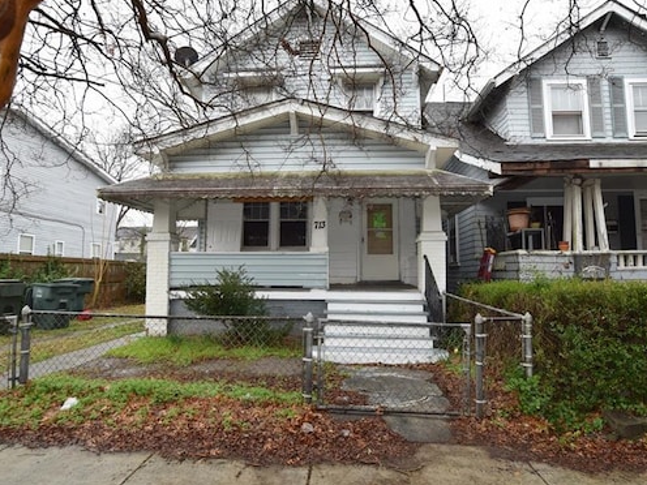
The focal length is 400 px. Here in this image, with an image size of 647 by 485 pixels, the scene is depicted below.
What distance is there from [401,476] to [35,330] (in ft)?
31.0

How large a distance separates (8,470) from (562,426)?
4879mm

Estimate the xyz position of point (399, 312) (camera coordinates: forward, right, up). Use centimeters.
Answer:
(752, 142, -130)

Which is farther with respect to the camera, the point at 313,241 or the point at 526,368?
the point at 313,241

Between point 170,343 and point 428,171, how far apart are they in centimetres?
621

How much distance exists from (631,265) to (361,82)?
7616mm

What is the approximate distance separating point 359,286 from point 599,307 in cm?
537

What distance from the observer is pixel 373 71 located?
10.2 metres

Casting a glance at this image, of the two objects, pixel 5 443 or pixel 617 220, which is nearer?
pixel 5 443

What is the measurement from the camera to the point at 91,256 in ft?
71.5

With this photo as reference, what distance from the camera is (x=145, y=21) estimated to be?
177 inches

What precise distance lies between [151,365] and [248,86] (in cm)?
657

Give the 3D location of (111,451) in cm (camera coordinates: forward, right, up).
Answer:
(351, -185, -182)

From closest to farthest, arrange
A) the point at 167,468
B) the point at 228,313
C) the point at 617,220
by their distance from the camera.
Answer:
the point at 167,468, the point at 228,313, the point at 617,220

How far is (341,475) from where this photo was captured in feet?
10.2

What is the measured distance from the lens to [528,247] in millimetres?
9407

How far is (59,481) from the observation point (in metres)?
3.03

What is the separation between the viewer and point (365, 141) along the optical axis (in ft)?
29.7

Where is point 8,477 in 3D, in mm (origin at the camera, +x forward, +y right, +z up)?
(3088, -2422, -1809)

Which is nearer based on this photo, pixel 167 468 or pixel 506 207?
pixel 167 468

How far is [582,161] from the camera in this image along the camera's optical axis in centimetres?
830

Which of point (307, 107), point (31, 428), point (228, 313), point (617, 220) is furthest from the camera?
point (617, 220)

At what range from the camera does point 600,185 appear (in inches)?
369
